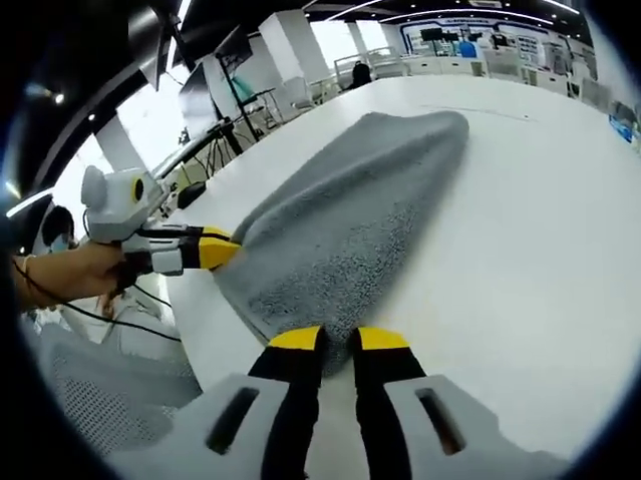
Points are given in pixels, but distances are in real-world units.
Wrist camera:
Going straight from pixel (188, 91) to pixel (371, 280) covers 0.92 meters.
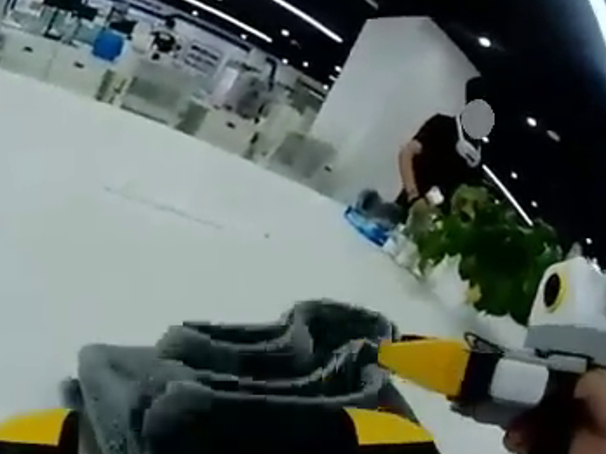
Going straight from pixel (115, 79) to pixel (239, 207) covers 2.36 meters.
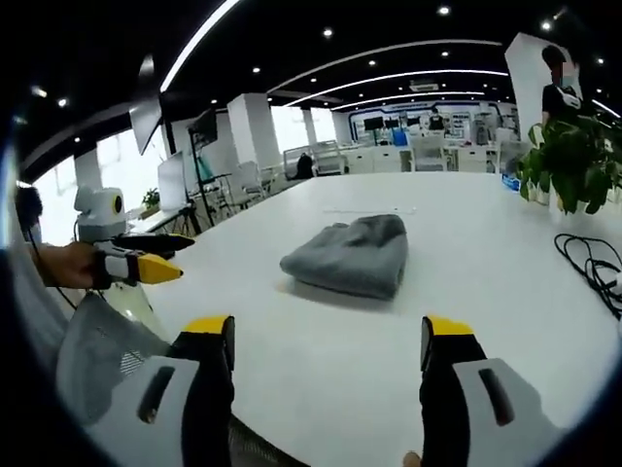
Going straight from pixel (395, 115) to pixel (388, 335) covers 7.00 meters.
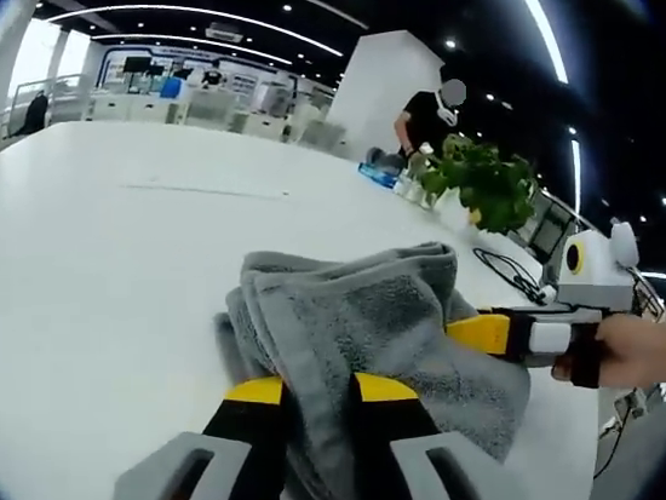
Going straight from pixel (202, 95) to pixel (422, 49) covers 2.94 meters.
